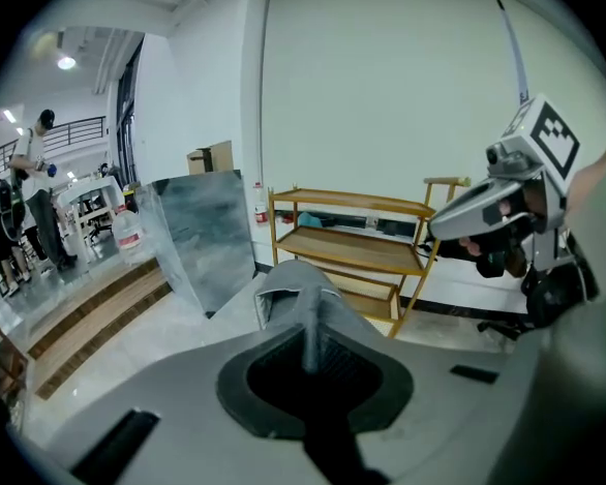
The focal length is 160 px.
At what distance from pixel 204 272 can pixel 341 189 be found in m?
0.967

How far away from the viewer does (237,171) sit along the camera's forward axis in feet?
2.905

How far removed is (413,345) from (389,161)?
986 mm

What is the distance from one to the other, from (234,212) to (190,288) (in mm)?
520

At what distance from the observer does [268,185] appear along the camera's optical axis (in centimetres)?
110.8

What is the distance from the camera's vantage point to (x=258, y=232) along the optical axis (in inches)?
44.69

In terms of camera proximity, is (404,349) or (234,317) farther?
(234,317)

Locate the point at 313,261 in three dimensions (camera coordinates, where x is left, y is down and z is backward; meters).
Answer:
(-0.073, 0.126, -1.035)

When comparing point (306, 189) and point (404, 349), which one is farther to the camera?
point (306, 189)

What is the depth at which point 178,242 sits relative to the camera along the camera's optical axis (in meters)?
0.636

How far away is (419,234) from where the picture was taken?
68.6 centimetres

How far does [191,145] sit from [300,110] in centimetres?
95.0

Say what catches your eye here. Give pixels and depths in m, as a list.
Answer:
- marble slab [202,232]: 0.752 m

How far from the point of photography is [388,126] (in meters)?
0.684

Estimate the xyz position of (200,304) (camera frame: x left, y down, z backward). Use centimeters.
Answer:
(61.4, 36.7, -79.5)

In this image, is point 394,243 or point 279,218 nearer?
point 394,243

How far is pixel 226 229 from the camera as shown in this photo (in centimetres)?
90.9

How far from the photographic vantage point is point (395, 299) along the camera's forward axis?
0.776 meters
